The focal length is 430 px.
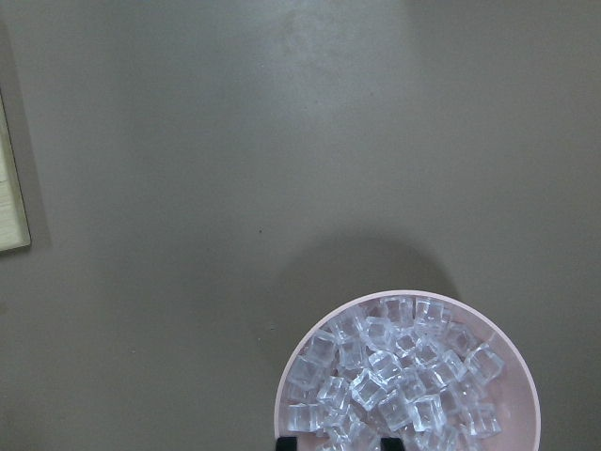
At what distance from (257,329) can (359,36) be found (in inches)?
11.98

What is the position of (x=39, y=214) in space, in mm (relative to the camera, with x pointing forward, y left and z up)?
(435, 261, 11)

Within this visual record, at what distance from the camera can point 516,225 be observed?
1.367 ft

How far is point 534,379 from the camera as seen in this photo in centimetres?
41.4

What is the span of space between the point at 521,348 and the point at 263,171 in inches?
11.85

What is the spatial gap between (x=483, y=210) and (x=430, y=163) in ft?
0.22

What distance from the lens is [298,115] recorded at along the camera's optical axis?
0.43 meters

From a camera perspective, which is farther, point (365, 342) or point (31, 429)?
point (31, 429)

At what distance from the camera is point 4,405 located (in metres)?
0.43

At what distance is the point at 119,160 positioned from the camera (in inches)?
17.04

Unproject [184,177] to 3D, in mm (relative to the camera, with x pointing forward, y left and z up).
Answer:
(430, 114, 48)

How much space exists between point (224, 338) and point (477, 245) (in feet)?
0.86

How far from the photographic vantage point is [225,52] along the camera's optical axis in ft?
1.41

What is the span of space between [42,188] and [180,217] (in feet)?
0.47

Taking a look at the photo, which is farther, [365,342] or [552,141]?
[552,141]

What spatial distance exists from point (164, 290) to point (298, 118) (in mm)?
215

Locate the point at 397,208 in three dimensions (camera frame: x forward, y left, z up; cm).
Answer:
(42.2, -9.4, 1.7)

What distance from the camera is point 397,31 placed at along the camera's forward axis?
1.390 feet

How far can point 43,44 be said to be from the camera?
438 mm

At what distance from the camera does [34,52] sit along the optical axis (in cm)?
43.8
